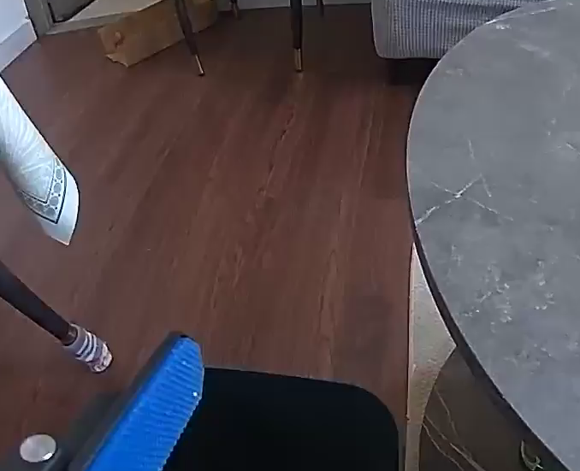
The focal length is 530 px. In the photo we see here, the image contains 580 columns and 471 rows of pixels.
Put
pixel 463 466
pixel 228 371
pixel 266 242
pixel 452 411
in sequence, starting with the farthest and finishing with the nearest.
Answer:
pixel 266 242 > pixel 452 411 > pixel 463 466 > pixel 228 371

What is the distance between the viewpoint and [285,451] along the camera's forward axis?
569mm

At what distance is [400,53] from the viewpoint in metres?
1.11

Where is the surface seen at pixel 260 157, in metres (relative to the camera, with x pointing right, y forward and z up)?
(-0.066, 1.127, 0.166)

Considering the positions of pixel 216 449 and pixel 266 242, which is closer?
pixel 216 449

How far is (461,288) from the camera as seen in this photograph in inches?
7.27

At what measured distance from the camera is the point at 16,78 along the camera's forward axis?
1752mm

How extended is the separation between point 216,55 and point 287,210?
2.495 feet

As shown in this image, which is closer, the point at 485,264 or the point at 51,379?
the point at 485,264

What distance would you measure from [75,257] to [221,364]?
42.6cm

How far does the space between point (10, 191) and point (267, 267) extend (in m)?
0.77

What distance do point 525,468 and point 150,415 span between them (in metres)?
0.50

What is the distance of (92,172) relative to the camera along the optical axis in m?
1.21

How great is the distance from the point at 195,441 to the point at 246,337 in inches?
12.69

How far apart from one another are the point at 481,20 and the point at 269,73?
23.91 inches

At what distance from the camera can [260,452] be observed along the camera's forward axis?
0.58 meters

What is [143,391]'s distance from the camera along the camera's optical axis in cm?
9.6

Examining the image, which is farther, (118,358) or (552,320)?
(118,358)

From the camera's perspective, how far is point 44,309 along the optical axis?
0.71 meters

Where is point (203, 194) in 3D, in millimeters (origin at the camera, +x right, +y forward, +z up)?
(-181, 1075, 82)

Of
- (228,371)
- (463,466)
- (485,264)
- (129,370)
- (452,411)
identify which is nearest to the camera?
(485,264)

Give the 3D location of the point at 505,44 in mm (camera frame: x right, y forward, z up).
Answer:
(137, 305, 125)

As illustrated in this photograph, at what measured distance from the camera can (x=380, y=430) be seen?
17.24 inches
